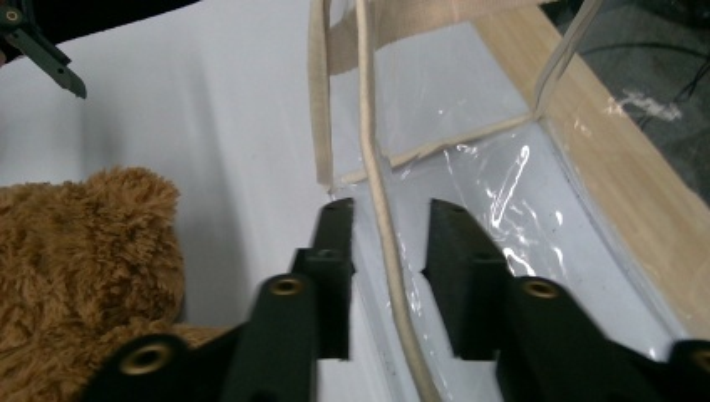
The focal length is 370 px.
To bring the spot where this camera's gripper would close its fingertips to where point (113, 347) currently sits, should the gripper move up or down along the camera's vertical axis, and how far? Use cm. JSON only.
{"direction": "down", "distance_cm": 6.8}

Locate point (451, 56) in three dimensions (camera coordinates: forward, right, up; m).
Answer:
(0.362, 0.096, 0.144)

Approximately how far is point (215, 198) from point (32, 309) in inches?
6.25

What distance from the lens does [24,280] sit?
177 mm

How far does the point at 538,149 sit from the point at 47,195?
35.1cm

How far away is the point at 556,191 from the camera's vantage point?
0.965ft

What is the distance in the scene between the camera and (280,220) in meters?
0.307

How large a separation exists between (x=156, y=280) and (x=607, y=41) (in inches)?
58.99

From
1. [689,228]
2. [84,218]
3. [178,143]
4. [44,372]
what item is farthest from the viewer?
[178,143]

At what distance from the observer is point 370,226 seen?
298mm

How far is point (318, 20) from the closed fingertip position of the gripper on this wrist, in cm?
9.3

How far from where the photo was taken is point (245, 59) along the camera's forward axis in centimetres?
38.4

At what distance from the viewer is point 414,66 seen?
361 mm

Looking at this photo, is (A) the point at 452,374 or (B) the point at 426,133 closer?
(A) the point at 452,374

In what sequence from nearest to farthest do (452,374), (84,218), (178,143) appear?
1. (84,218)
2. (452,374)
3. (178,143)

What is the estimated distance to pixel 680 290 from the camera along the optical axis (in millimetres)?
254

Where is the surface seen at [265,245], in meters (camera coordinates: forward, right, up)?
(0.300, -0.074, -0.037)

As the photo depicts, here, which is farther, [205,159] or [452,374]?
[205,159]

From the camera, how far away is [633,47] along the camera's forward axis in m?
1.187

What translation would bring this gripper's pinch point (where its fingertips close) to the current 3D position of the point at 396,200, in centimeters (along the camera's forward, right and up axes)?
(19.2, 2.6, 0.7)

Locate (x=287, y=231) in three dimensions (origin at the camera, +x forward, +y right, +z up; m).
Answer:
(0.303, -0.056, -0.026)

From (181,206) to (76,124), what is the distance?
6.38 inches

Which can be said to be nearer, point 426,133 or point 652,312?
point 652,312

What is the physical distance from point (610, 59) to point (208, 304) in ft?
4.631

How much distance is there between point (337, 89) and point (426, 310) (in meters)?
0.222

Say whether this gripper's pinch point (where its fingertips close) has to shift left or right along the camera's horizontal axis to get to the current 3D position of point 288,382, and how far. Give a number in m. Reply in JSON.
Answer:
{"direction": "left", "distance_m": 0.018}

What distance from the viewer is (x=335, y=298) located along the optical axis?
0.248 ft
